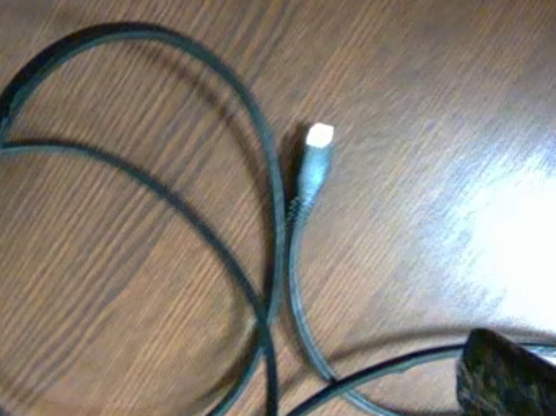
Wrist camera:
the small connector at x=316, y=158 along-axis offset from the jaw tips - 15.3 cm
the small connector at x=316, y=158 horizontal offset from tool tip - 5.0 cm right
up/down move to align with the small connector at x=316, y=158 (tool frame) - 2.5 cm down
